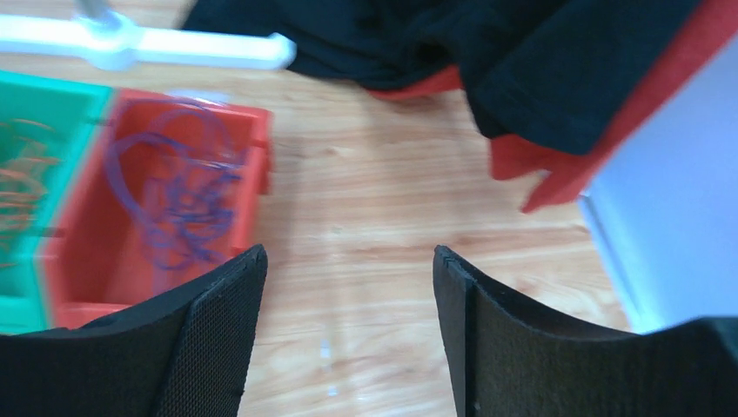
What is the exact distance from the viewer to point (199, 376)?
87 mm

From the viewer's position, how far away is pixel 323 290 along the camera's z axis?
0.323m

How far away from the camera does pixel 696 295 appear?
380 mm

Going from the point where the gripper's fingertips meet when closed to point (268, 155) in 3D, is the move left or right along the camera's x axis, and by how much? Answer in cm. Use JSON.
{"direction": "left", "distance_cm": 7.1}

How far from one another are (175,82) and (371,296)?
30.3 cm

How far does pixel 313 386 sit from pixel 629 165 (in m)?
0.430

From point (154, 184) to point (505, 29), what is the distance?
0.997 feet

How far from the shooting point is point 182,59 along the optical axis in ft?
1.310

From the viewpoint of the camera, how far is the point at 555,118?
0.632 ft

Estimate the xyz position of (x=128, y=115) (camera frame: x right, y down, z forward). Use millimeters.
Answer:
(-184, -70, 288)

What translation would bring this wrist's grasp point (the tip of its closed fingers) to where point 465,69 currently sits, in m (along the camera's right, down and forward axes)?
(0.070, -0.107, 0.089)

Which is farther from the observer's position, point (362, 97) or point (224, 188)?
point (362, 97)

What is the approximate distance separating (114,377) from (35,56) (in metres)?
0.476

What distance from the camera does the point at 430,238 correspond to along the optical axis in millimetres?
361

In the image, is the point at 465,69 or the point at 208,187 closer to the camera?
the point at 465,69

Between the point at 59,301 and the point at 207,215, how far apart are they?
0.390 ft

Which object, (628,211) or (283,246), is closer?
(283,246)

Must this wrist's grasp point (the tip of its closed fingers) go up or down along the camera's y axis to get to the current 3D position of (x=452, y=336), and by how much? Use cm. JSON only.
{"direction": "down", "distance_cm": 2.1}

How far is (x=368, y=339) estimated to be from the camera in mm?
310

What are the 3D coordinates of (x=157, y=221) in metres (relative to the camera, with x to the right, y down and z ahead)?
(-0.180, 0.013, 0.321)

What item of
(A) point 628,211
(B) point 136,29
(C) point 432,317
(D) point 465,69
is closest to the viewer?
(D) point 465,69

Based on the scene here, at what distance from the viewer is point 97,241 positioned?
0.266 meters

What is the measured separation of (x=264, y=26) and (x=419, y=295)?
331mm

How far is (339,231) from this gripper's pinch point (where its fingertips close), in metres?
0.201

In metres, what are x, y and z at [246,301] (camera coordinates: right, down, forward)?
(-0.038, 0.031, 0.121)

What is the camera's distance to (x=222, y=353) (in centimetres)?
10.0

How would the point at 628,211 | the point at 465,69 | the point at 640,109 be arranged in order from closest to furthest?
the point at 640,109, the point at 465,69, the point at 628,211
